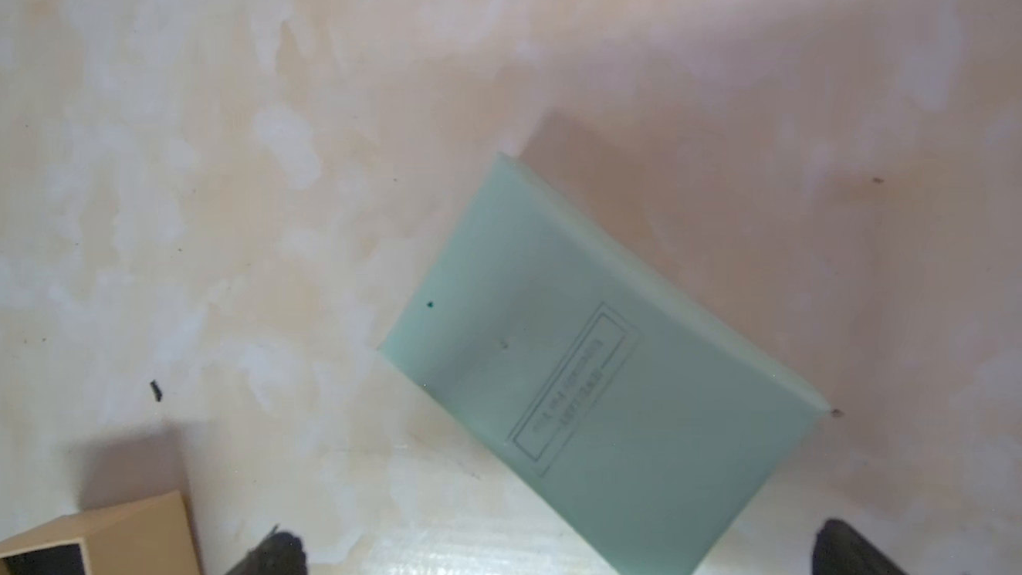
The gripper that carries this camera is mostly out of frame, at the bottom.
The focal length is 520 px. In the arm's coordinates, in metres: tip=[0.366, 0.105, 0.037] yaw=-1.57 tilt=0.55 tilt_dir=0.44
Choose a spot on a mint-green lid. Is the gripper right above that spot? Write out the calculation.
Mint-green lid: pixel (599, 394)
Where the gripper would land: (592, 498)
Gap right in the image ~ 0.001 m
Gap up in the image ~ 0.023 m
Image right, in the arm's axes = (cos(yaw), sin(yaw)) = (cos(-1.57), sin(-1.57)) = (0.001, -1.000)
Image up, in the arm's axes = (-sin(yaw), cos(yaw)) = (1.000, 0.001)
Move = gap right * image right + gap up * image up = 0.001 * (0.001, -1.000) + 0.023 * (1.000, 0.001) = (0.023, -0.001) m
Target = tip + move = (0.366, 0.105) + (0.023, -0.001) = (0.389, 0.104) m
Distance to move = sqrt(0.023**2 + (-0.001)**2) = 0.023 m
Lined up (within 0.02 m)? 0.023 >= 0.02, so no
